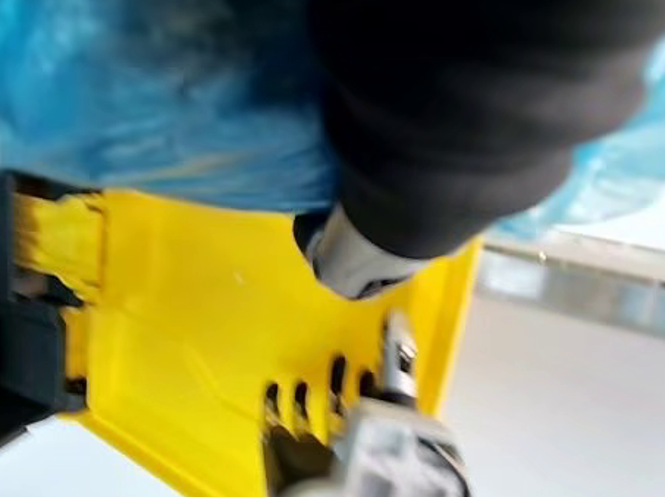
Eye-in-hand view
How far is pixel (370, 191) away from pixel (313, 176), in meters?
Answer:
0.024 meters
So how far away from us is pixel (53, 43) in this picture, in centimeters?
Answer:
8.0 centimeters
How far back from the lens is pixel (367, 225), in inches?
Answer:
3.3 inches
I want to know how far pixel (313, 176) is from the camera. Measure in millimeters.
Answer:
95 millimeters
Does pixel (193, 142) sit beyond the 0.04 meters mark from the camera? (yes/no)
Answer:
yes
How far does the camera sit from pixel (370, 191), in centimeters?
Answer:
7.4 centimeters
